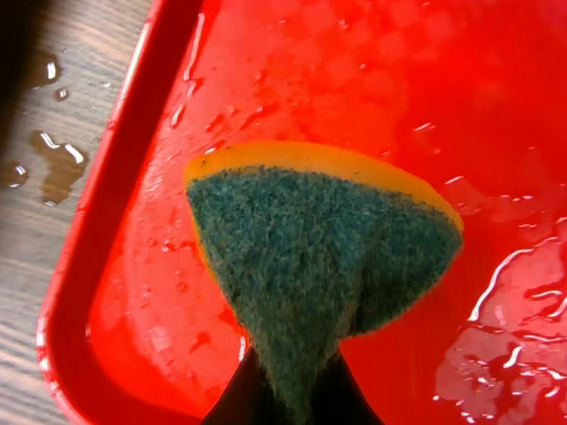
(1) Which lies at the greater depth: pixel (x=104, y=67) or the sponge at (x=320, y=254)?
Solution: pixel (x=104, y=67)
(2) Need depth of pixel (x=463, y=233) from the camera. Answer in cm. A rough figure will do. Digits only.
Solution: 18
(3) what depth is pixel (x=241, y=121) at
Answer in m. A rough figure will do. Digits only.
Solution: 0.17
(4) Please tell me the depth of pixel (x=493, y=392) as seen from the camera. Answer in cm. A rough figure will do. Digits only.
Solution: 18
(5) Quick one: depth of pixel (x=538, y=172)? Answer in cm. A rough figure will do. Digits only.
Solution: 18
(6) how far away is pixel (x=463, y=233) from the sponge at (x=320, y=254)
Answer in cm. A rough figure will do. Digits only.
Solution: 13
